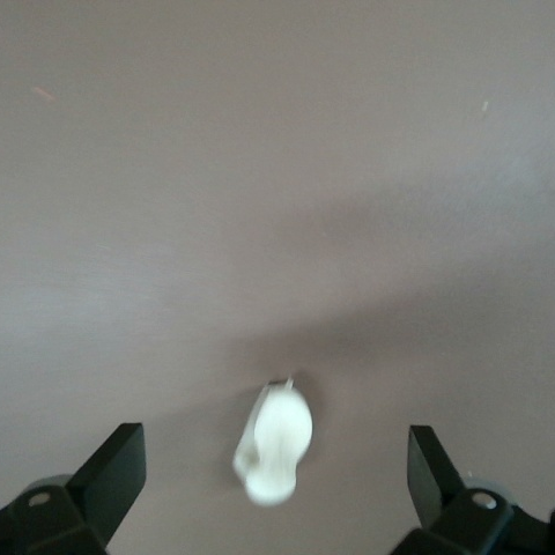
the bun located at (274, 445) lateral displacement from the gripper axis (mm; count right as positive):
-7
the bun located at (274, 445) forward separation from the fingertips along the gripper's pointing direction (mm):
97
